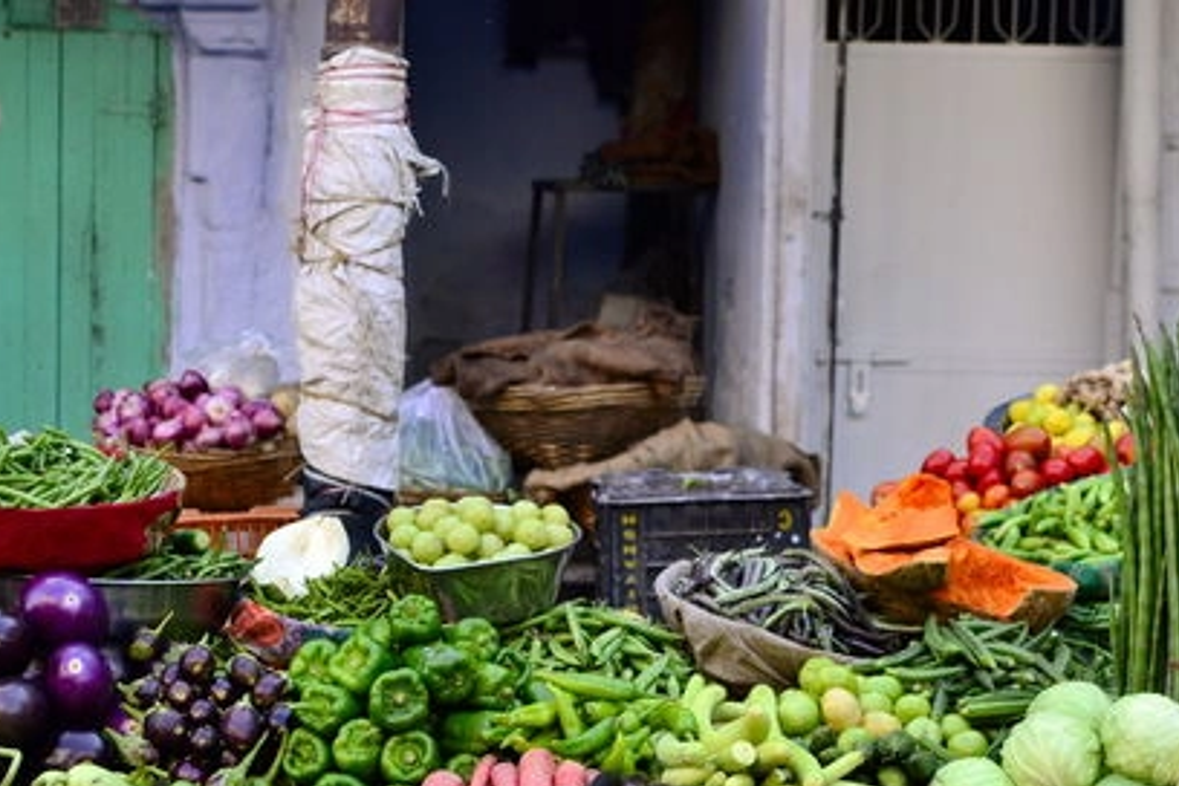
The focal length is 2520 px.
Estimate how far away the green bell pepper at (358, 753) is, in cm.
433.2
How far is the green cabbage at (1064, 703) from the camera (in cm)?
450.4
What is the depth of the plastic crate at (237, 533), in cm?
730.9
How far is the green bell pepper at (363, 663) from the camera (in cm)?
443.8
